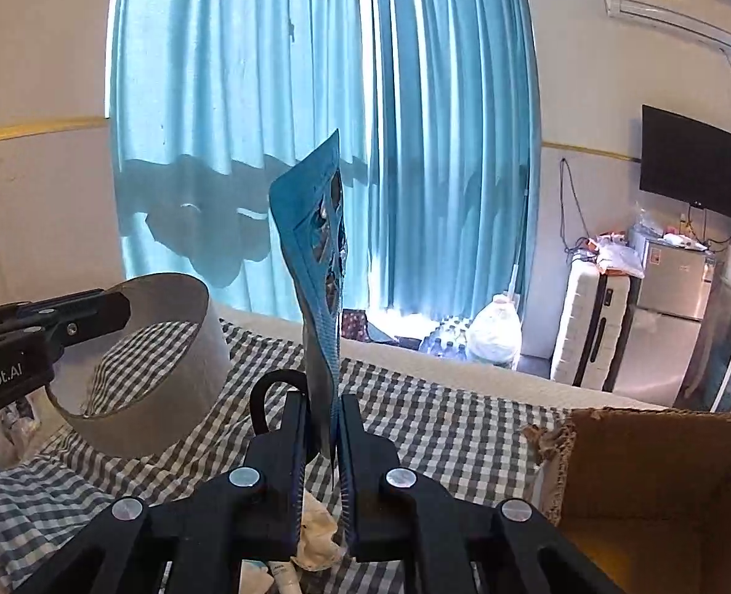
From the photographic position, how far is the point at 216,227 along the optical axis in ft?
3.573

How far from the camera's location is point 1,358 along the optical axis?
0.068 m

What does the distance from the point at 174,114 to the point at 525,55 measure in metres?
1.709

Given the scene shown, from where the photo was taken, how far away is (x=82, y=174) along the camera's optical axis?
0.644 metres

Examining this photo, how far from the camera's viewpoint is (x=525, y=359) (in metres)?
1.979

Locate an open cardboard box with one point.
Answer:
(678, 483)

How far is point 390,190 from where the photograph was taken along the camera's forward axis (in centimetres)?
214.8

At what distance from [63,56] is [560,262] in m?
2.152

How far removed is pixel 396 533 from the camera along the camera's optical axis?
0.201 feet

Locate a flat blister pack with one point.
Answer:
(318,262)

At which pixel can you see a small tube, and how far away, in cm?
[284,572], 26.9 cm

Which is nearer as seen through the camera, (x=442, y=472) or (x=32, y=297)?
(x=442, y=472)

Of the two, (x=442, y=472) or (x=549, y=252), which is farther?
(x=549, y=252)

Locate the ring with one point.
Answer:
[180,379]

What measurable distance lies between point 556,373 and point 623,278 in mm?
547

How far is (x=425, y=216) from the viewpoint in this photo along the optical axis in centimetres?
214.7

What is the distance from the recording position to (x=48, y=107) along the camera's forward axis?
0.518 meters

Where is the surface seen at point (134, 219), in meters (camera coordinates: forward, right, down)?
(0.865, -0.608, -0.212)

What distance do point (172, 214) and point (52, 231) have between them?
1.326 ft

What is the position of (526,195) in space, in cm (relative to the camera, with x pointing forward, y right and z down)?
(184.8, 86.2, -53.2)
